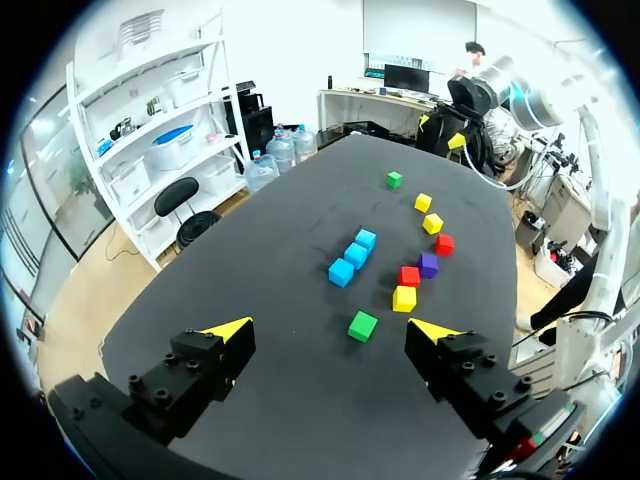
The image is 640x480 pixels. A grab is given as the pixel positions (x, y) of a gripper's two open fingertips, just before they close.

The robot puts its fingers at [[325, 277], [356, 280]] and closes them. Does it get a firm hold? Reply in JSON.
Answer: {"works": true}

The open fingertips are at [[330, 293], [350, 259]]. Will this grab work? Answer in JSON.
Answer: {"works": false, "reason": "blocked"}

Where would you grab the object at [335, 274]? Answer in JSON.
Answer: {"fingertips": [[325, 268], [355, 286]]}

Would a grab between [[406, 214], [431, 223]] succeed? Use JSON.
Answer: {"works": false, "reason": "misses"}

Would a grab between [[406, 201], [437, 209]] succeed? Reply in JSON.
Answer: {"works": true}

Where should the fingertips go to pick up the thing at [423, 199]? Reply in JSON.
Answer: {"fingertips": [[411, 203], [431, 209]]}

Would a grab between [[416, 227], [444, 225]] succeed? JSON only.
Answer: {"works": true}

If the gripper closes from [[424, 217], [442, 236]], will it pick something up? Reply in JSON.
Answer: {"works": true}

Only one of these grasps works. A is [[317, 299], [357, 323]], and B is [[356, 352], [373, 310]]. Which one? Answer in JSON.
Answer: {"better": "B", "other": "finger_hits_object"}

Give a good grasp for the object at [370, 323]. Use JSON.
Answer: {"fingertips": [[346, 321], [376, 337]]}

